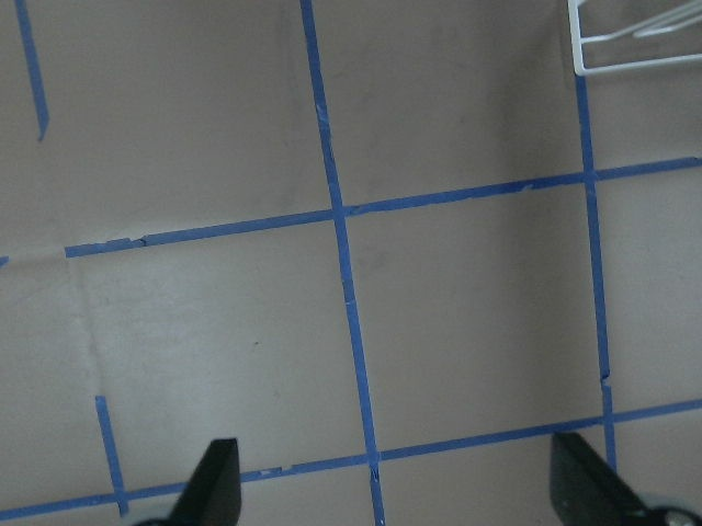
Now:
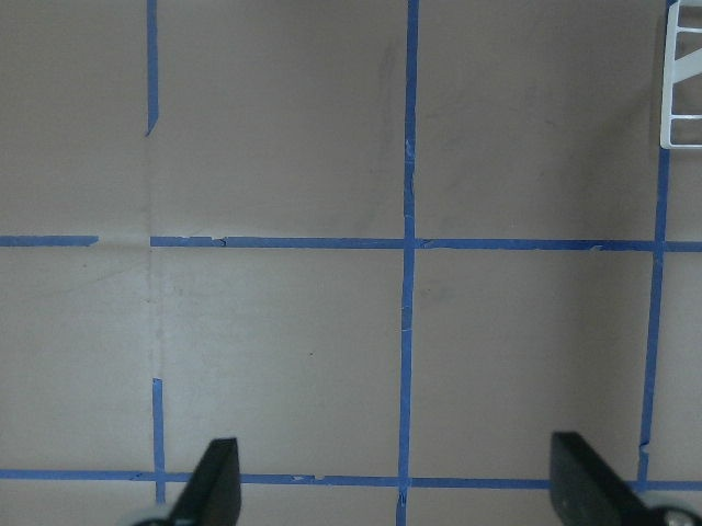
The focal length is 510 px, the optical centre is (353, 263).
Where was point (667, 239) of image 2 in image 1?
[596, 168]
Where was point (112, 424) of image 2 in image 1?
[60, 451]
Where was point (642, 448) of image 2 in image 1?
[603, 382]
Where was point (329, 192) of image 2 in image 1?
[246, 172]
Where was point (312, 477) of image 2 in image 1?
[279, 469]
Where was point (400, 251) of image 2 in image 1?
[331, 222]
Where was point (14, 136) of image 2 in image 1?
out of view
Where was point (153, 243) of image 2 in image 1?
[68, 254]
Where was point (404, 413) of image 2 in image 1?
[362, 387]
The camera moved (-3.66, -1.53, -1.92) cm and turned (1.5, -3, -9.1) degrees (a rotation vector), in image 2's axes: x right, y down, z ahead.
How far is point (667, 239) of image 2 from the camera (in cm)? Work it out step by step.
In image 1: (596, 168)
Lens distortion: small
Without the rotation = (596, 168) rotated by (-1.5, 3, 9.1) degrees = (640, 222)
Parallax in x = 640 - 667 = -27 px
Pixels from centre = 640 - 353 = 287 px
Depth = (focal length · move right - pixels from centre · move ahead) / parallax = (510 · (-3.66) - 287 · (-1.92)) / (-27) = (-1866.6 - (-551.04)) / (-27) = -1315.56 / (-27) = 48.7 cm
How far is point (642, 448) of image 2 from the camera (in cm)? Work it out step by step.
In image 1: (603, 382)
Lens distortion: small
Without the rotation = (603, 382) rotated by (-1.5, 3, 9.1) degrees = (615, 441)
Parallax in x = 615 - 642 = -27 px
Pixels from centre = 615 - 353 = 262 px
Depth = (focal length · move right - pixels from centre · move ahead) / parallax = (510 · (-3.66) - 262 · (-1.92)) / (-27) = (-1866.6 - (-503.04)) / (-27) = -1363.56 / (-27) = 50.5 cm
